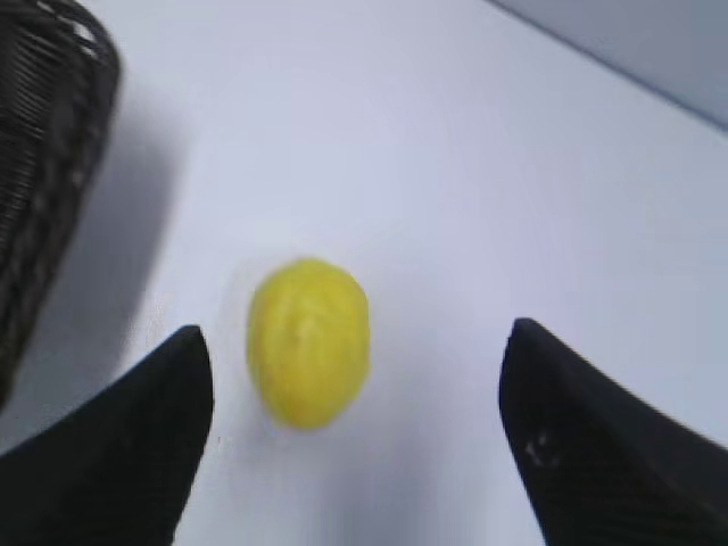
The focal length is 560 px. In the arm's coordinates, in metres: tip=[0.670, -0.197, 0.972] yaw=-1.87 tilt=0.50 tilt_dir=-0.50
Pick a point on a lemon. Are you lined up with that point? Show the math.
Lemon: pixel (308, 339)
Spot straight below the gripper: (326, 328)
Offset right in the image ≈ -0.008 m
Offset up in the image ≈ -0.005 m
Image right, in the arm's axes = (cos(yaw), sin(yaw)) = (cos(-1.87), sin(-1.87)) = (-0.295, -0.956)
Image up, in the arm's axes = (-sin(yaw), cos(yaw)) = (0.956, -0.295)
Move = offset right × image right + offset up × image up = -0.008 × (-0.295, -0.956) + (-0.005) × (0.956, -0.295) = (-0.002, 0.009) m
Target = tip + move = (0.670, -0.197) + (-0.002, 0.009) = (0.668, -0.188) m
Length of the move = √((-0.002)² + 0.009²) = 0.009 m
Lined up (within 0.02 m)? 0.009 < 0.02, so yes
